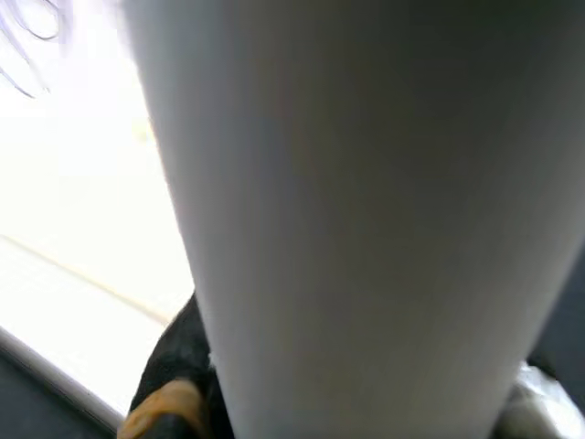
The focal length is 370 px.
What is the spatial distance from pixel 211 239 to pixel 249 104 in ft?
0.074

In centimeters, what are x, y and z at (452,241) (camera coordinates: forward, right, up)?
(4.8, 2.1, -0.4)

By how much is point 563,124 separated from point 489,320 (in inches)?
1.19

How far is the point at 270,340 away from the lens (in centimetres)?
6.2

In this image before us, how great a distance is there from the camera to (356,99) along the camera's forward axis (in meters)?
0.042

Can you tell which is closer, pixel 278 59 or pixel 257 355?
pixel 278 59

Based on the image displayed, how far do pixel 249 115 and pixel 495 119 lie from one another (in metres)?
0.028

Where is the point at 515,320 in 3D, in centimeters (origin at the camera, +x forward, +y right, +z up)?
(5.9, 3.5, -1.7)

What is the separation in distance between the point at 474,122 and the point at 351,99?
0.55 inches

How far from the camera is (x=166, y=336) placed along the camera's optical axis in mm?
71

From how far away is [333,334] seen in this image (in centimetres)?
5.9

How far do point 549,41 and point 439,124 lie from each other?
0.013 meters

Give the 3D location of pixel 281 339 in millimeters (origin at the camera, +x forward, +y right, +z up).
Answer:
(61, -2, -21)

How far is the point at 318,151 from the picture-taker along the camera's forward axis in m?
0.045

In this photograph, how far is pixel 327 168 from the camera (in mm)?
46

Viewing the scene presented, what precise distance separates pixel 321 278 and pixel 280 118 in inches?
0.93

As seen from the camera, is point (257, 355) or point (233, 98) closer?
point (233, 98)

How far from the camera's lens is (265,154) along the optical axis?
4.6 centimetres

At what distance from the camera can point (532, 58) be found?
0.039 m

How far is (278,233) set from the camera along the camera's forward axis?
0.051m
